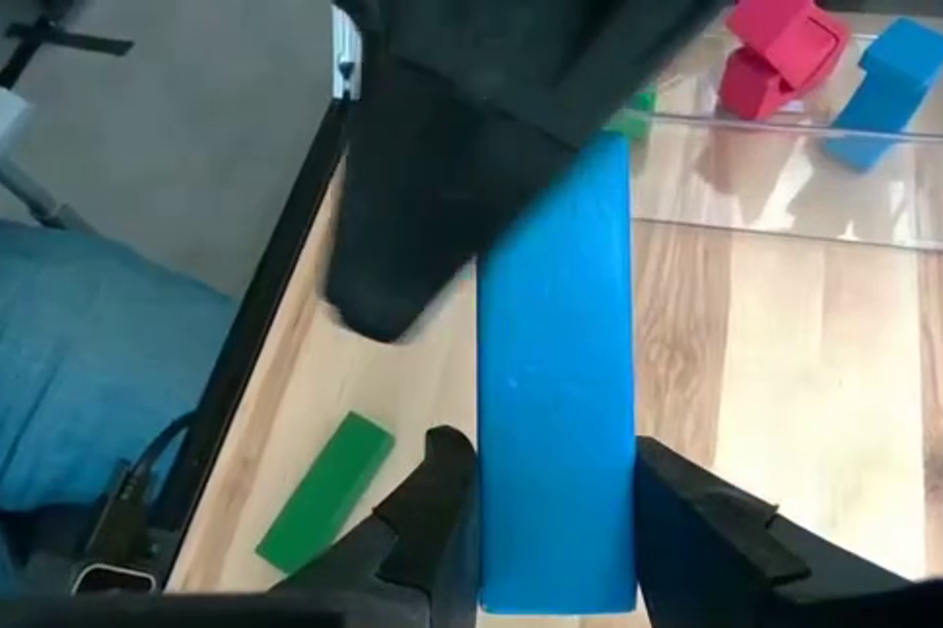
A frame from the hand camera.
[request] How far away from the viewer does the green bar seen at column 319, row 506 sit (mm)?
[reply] 279mm from the camera.
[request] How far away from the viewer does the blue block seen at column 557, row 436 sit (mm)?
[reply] 98mm from the camera.
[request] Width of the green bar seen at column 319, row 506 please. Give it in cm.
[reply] About 2.5cm, judging by the image.
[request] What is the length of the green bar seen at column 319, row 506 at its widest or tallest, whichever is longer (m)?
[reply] Probably 0.073m.
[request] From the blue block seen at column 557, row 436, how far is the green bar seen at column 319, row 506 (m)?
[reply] The distance is about 0.209m.
